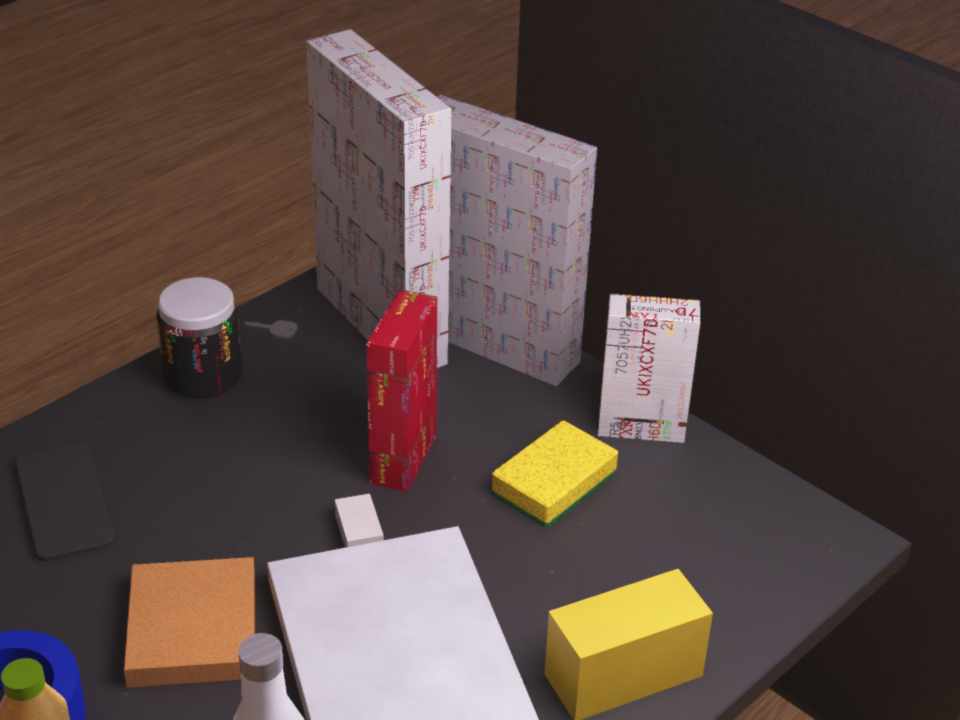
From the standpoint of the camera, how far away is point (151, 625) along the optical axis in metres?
1.41

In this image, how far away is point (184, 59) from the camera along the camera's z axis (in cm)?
360.2

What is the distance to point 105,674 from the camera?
1.40 m

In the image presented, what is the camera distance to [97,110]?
3.41 meters

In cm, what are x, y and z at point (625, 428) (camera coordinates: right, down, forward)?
(14.9, 7.0, 165.6)

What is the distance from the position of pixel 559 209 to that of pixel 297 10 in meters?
2.37

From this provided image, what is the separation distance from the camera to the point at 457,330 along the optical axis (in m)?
1.77

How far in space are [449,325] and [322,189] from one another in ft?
0.66

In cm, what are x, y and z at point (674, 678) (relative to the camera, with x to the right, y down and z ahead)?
(16.8, 27.5, 139.6)

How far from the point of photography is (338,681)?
136.6cm

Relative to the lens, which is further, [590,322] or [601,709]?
[590,322]

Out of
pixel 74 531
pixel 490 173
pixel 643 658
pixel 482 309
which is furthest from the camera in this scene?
pixel 482 309

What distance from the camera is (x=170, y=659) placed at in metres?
1.38

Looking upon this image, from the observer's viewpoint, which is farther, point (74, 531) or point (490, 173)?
point (490, 173)

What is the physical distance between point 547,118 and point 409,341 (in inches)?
24.47

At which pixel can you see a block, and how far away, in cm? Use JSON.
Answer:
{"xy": [627, 644], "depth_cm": 133.8}

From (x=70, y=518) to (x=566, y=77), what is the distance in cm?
82.2

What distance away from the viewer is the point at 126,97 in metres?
3.46
